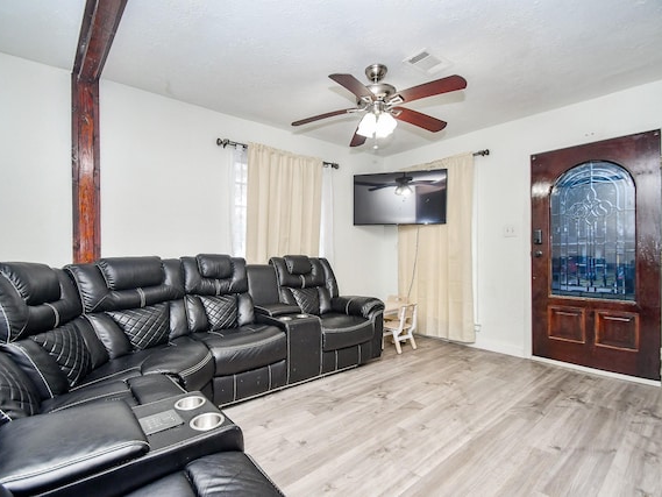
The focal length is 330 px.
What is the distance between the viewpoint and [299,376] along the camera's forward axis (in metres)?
2.83

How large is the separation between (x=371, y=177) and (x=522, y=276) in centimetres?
218

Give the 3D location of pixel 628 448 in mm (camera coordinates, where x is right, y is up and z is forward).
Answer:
(1749, -1180, 2001)

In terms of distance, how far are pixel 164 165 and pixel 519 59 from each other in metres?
3.12

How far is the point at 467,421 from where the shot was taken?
2.28 meters

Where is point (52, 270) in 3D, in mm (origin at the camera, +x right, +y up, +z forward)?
(-1760, -140, 1997)

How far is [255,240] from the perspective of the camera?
3.66 m

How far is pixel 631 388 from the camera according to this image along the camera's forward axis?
288cm

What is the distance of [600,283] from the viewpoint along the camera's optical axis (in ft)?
10.6

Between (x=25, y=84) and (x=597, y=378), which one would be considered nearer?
(x=25, y=84)

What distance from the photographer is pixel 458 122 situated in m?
3.78

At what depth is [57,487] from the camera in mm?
802

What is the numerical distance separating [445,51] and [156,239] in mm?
2875

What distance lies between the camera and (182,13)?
1.94 metres

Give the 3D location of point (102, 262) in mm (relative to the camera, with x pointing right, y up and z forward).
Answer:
(-1736, -106, 2417)

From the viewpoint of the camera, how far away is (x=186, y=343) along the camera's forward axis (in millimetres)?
2367

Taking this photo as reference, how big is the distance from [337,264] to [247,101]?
2356 millimetres

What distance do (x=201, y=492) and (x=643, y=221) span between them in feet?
12.5

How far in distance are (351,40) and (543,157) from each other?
2.52 meters

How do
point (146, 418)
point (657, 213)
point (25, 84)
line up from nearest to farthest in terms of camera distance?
1. point (146, 418)
2. point (25, 84)
3. point (657, 213)

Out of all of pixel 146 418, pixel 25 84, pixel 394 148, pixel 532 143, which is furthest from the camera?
pixel 394 148

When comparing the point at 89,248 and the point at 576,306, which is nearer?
the point at 89,248

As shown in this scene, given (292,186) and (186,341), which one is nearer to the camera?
(186,341)
